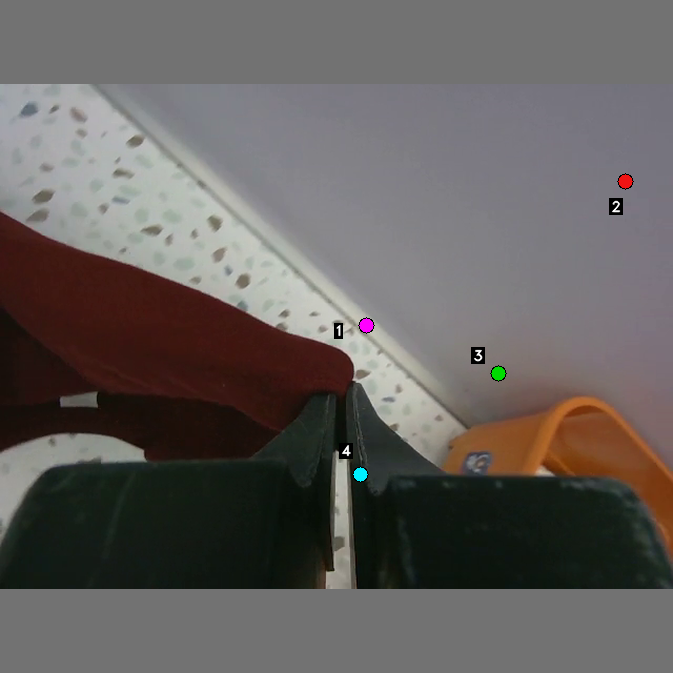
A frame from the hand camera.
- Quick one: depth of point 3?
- 49.7 cm.
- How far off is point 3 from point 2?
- 26.6 cm.
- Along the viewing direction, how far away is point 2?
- 27.4 cm.
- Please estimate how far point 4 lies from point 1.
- 47.1 cm.
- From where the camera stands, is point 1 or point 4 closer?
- Point 4.
